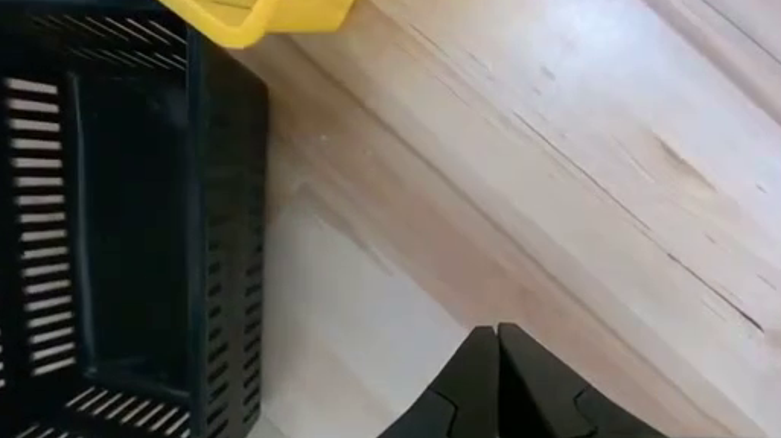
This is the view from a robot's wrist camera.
[request] Moving forward 2 in along where it's aimed, does the hand stay short of the black basket near (108,110)? Return a boolean.
[reply] true
[request] Given the wrist camera frame, should the end effector be moved up or down to point directly at the yellow basket near (233,14)?
[reply] up
[request] Which way should I jog the tool to line it up with the yellow basket near (233,14), left or right?
[reply] left
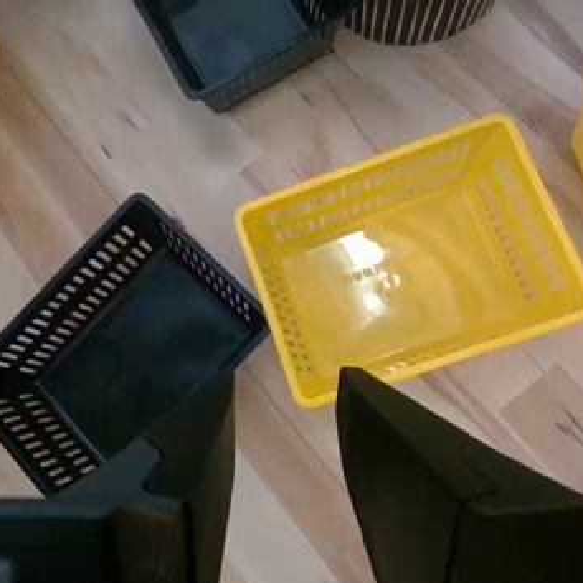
[request] Moving forward 5 in along where it's aimed, does the hand stay short of the black basket near (236,43)? Return a boolean.
[reply] true
[request] Given the wrist camera frame, should the end effector be moved up or down to point directly at the black basket near (236,43)?
[reply] up
[request] Which way should I jog the tool to line it up with the black basket near (236,43), left or right?
[reply] left
